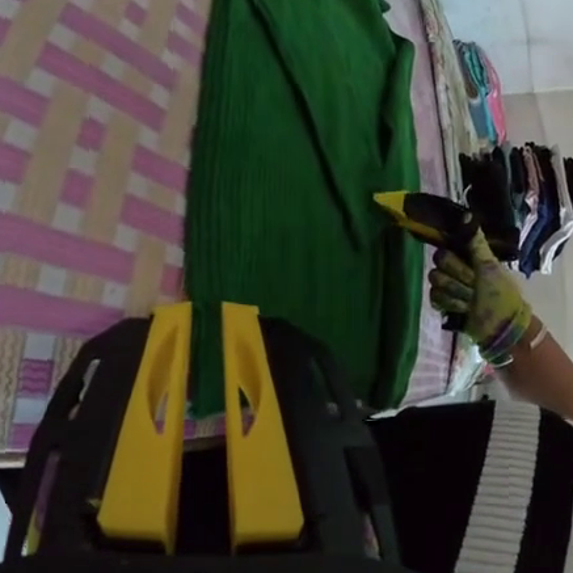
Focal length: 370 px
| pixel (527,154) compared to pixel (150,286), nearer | pixel (150,286) |
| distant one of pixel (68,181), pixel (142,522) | pixel (68,181) |
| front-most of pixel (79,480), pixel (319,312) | pixel (79,480) |
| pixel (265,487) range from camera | 0.066 m |
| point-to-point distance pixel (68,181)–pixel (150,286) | 0.051 m |
